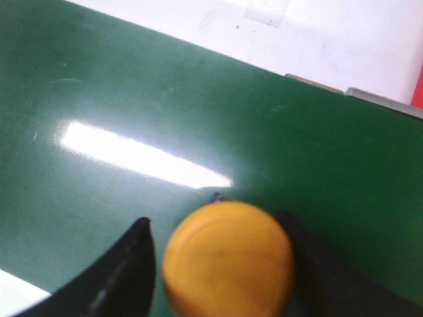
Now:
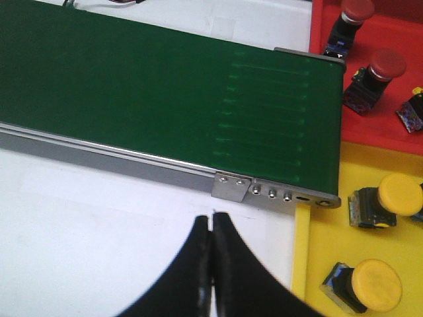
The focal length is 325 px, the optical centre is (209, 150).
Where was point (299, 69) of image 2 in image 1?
[392, 146]
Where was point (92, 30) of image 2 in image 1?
[12, 22]
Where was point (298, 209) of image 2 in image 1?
out of view
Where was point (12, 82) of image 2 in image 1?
out of view
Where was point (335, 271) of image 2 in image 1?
out of view
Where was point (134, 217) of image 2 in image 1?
out of view
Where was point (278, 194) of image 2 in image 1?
out of view
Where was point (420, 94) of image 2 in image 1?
out of view
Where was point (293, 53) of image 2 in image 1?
[386, 106]
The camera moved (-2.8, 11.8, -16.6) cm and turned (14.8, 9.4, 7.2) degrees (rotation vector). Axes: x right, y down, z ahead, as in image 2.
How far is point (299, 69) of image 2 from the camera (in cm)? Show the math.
Same point in image 1: (392, 146)
Lens distortion: small
Without the rotation = (392, 146) rotated by (-14.8, -9.4, -7.2) degrees = (333, 210)
Parallax in y = 210 - 69 = 141 px
Pixels from centre = 210 - 150 = 60 px
Depth = (focal length * move down - pixels from centre * move ahead) / parallax = (325 * 11.8 - 60 * (-16.6)) / 141 = (3835 - (-996)) / 141 = 4831 / 141 = 34.3 cm
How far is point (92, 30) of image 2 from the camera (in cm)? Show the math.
Same point in image 1: (12, 22)
Lens distortion: small
Without the rotation = (12, 22) rotated by (-14.8, -9.4, -7.2) degrees = (-65, 132)
Parallax in x = -65 - 92 = -157 px
Pixels from centre = -65 - 209 = -274 px
Depth = (focal length * move right - pixels from centre * move ahead) / parallax = (325 * (-2.8) - (-274) * (-16.6)) / (-157) = (-910 - 4548.4) / (-157) = -5458.4 / (-157) = 34.8 cm
